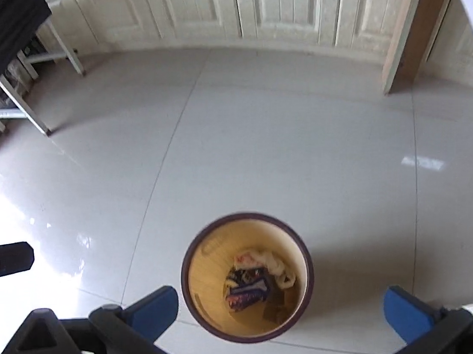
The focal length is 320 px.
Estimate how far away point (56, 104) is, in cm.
109.1
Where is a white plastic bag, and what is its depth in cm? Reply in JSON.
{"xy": [272, 261], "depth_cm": 74.4}
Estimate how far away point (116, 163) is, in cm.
95.8
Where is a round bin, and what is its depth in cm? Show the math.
Pixel: (200, 257)
Endpoints: (181, 278), (313, 278)
Size in pixels = 313 - 181 = 132 px
True size ~ 24.4 cm
Depth = focal length * true size / size in pixels = 320 * 24.4 / 132 = 59.2 cm
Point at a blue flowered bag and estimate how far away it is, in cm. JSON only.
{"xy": [247, 294], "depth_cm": 72.8}
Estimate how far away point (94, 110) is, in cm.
105.5
